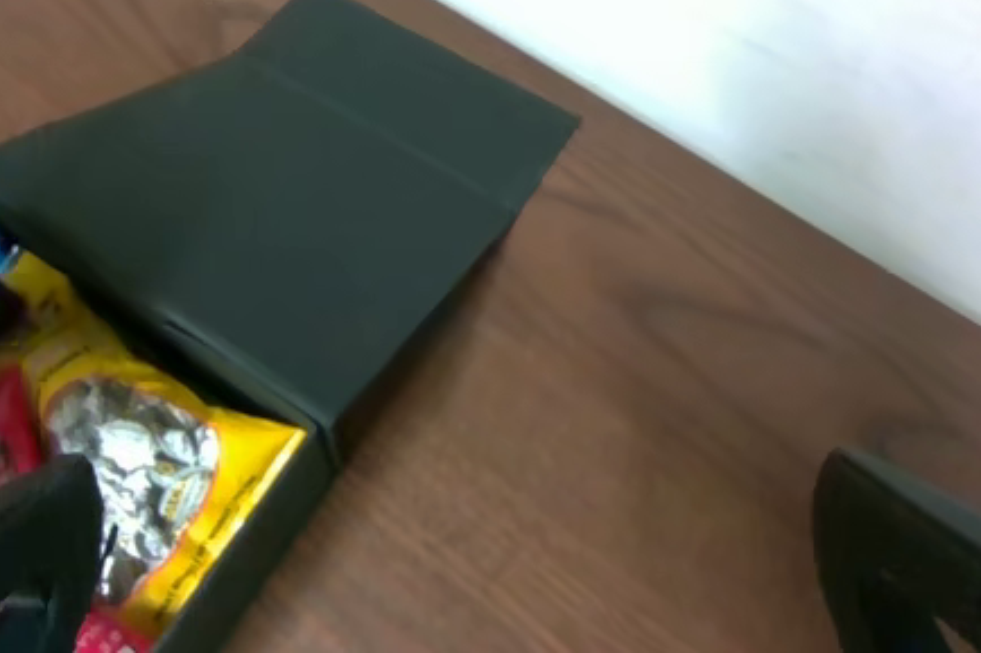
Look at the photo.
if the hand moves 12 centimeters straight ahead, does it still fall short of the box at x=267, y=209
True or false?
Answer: True.
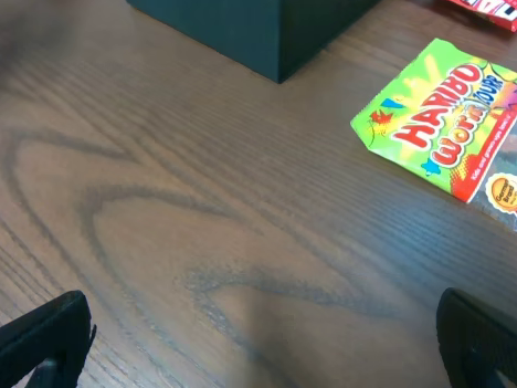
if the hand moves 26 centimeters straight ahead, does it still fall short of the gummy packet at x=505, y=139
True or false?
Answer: False.
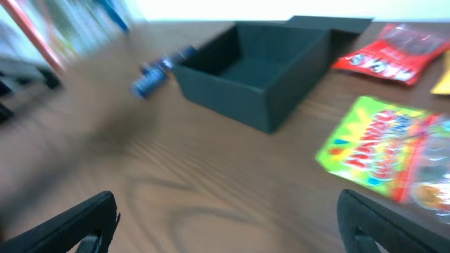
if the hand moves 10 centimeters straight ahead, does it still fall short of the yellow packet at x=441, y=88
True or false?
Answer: True.
